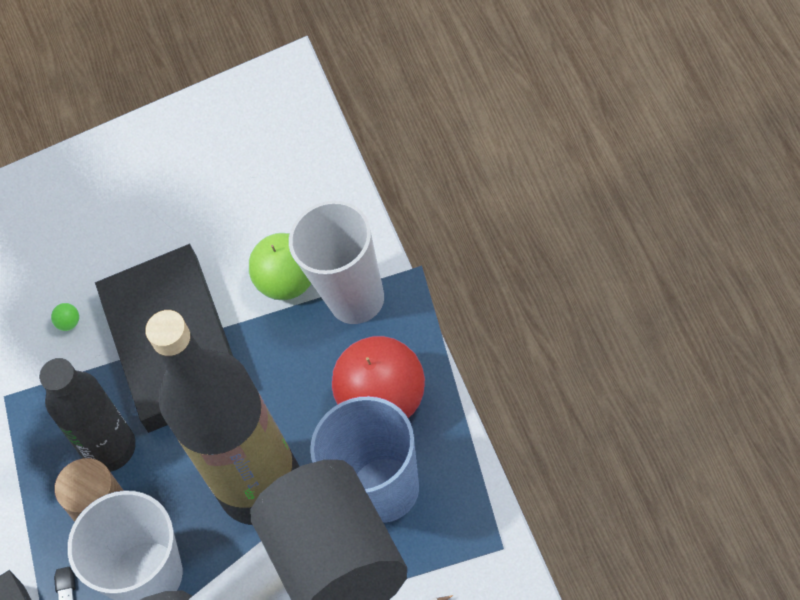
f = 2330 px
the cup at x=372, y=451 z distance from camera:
2.00 meters.
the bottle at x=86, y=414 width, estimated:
0.05 meters.
